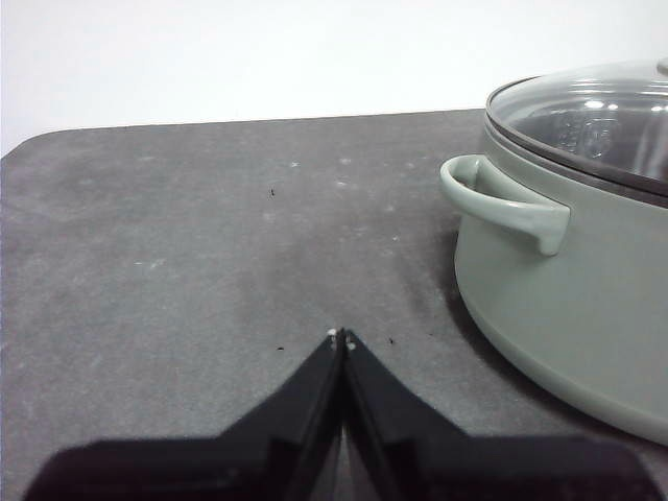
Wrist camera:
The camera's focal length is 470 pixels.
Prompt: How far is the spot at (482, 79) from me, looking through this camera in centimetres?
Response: 76.2 centimeters

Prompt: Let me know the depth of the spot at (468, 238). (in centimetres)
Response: 29.2 centimeters

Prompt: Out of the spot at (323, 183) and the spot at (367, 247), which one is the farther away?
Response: the spot at (323, 183)

